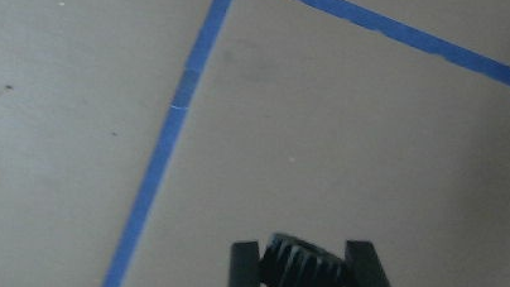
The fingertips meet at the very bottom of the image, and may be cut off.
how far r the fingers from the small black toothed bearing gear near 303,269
Roughly 15 mm.
